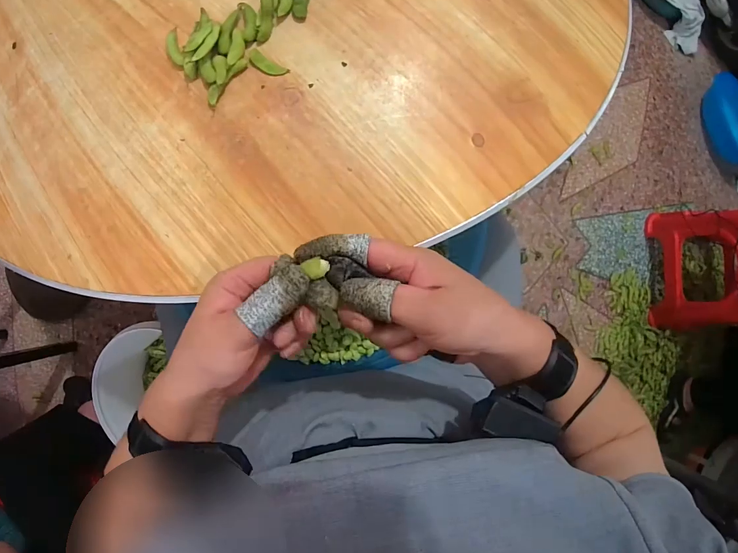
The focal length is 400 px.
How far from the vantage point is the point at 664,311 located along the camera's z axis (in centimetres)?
108.0

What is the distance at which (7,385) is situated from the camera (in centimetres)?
97.4

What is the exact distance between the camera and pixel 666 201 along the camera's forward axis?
116.9 centimetres

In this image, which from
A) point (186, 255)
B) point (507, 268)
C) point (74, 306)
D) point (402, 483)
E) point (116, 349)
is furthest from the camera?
point (74, 306)

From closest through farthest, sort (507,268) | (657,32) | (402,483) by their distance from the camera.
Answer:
(402,483), (507,268), (657,32)

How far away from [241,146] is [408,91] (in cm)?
15.1

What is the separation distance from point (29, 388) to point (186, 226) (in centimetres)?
128.7

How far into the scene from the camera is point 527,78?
1.098ft

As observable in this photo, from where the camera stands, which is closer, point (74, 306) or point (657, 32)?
point (74, 306)

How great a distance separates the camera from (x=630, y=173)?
3.809 feet

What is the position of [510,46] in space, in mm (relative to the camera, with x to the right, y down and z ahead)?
(147, -222, 333)

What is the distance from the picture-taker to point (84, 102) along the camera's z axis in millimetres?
296

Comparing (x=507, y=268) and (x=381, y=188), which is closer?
(x=381, y=188)

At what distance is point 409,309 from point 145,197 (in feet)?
0.785

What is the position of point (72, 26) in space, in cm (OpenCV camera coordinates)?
(-32.7, -28.8, 29.7)

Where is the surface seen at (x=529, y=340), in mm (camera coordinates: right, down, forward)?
(111, 44, 259)

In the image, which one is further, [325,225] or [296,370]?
[296,370]

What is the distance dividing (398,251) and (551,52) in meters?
0.287

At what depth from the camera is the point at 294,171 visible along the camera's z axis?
31.4 cm

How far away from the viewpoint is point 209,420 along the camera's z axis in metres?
0.266

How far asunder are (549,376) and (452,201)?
0.521ft

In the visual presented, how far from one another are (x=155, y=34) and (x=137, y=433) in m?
0.366

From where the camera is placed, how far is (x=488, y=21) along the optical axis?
0.332 meters
